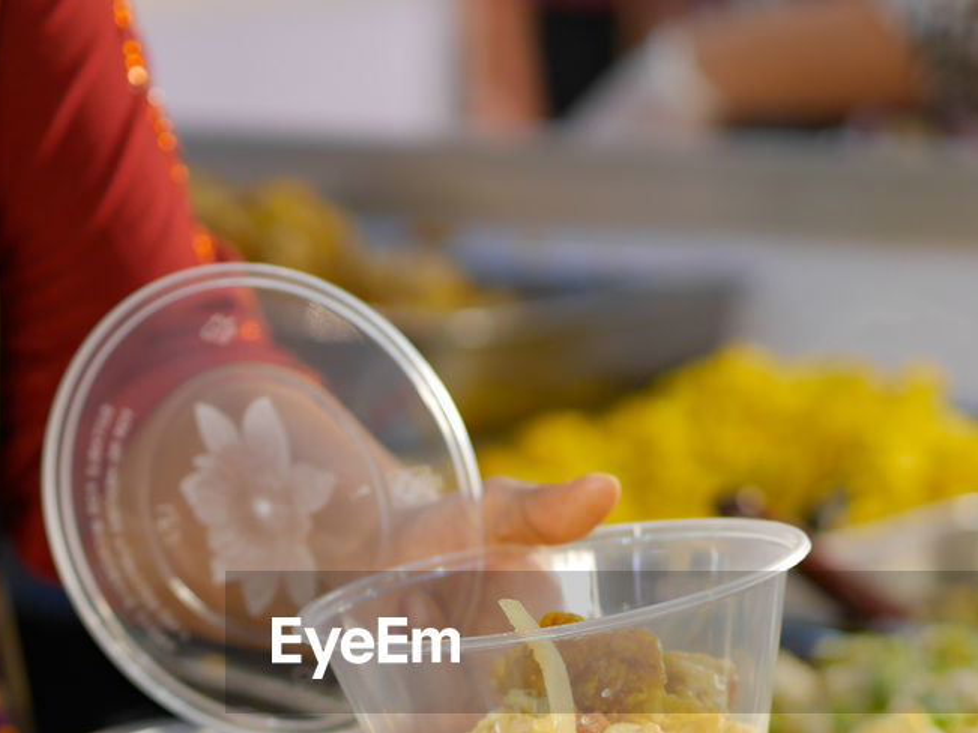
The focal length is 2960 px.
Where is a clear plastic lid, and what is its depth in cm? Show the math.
Position in the image: (244, 484)
Edges: (178, 711), (305, 275)
Apparent size = √((305 − 178)² + (711 − 275)²) = 454 px
Real size ≈ 11.9 cm
Depth = focal length × real size ÷ apparent size = 2960 × 11.9 ÷ 454 = 77.6 cm
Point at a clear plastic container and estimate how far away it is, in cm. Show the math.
Position in the image: (564, 684)
Edges: (356, 711), (775, 637)
Apparent size = √((775 − 356)² + (711 − 637)²) = 425 px
Real size ≈ 9.9 cm
Depth = focal length × real size ÷ apparent size = 2960 × 9.9 ÷ 425 = 69.0 cm
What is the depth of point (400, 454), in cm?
77.3
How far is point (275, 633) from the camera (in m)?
0.77
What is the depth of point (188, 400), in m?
0.78
